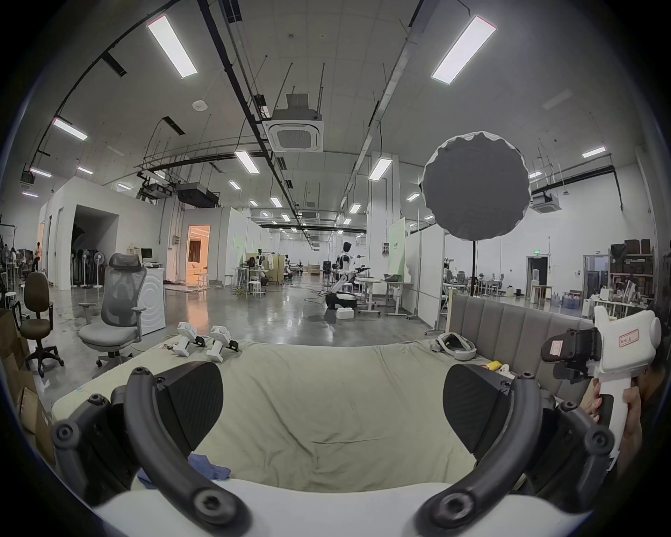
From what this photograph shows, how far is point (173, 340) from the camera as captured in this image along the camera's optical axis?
0.939 m

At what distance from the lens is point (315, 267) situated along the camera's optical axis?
8.125 m

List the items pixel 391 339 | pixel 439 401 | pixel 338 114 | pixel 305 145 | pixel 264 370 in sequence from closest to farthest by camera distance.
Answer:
pixel 439 401, pixel 264 370, pixel 391 339, pixel 305 145, pixel 338 114

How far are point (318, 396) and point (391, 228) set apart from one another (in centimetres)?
480.8

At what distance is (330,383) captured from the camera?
0.791 m

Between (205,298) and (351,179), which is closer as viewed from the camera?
(205,298)

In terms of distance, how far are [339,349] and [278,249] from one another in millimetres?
7336

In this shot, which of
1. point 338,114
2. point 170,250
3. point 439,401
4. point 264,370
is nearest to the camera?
point 439,401

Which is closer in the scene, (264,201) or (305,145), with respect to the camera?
(305,145)

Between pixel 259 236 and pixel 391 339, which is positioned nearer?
pixel 391 339

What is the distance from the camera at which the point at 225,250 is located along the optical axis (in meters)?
6.562

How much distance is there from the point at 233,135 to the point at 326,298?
19.080 ft

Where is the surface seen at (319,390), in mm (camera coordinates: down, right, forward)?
(503, -67, 726)

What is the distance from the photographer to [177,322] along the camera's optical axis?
251.5 cm

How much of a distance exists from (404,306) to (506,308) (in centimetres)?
386.5

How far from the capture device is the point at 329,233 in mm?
8228

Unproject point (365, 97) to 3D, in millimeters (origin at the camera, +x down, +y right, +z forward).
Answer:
(-4358, 768, 3763)

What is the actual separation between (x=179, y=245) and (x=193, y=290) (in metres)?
2.543

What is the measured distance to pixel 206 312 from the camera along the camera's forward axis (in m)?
3.397

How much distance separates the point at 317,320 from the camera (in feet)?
12.037

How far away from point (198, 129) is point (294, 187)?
16.318 feet

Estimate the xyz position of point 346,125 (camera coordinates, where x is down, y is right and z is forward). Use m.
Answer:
(-4.333, 0.332, 4.955)

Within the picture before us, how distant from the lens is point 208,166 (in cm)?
597.9
